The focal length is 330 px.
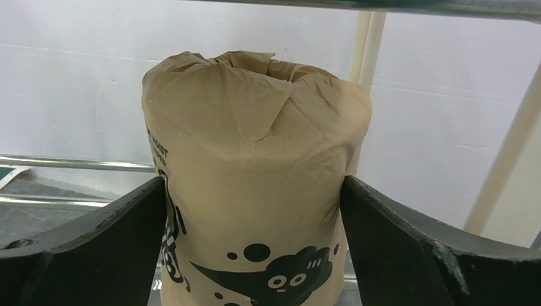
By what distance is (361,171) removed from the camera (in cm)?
45.6

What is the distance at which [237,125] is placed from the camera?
10.7 centimetres

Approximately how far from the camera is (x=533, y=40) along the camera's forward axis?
34.0cm

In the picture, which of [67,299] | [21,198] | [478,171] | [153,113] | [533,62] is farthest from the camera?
[21,198]

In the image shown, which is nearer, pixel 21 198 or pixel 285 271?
pixel 285 271

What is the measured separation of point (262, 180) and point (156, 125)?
0.139ft

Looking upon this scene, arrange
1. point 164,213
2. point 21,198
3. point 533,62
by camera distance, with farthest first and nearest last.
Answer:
point 21,198 > point 533,62 > point 164,213

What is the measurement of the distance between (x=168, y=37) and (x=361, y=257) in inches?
15.80

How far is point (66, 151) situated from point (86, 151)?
0.148 ft

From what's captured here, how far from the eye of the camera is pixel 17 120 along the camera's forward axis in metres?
0.554

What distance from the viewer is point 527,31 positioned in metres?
0.336

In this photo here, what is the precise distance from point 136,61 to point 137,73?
18mm

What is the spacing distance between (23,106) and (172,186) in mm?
576

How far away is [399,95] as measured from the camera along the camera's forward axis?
1.300 ft

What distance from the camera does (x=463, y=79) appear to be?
0.372 m

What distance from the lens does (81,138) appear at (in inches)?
21.41

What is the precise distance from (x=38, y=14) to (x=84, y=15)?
0.078 meters

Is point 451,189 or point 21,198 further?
point 21,198

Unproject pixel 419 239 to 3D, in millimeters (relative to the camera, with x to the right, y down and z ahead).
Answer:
(36, 21, 79)

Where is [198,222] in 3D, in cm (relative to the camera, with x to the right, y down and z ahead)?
(-2.7, 2.6, 12.0)

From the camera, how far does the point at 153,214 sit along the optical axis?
123mm

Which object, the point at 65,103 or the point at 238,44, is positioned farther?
the point at 65,103

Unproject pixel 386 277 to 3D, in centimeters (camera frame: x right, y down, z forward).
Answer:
(3.4, 3.7, 9.8)
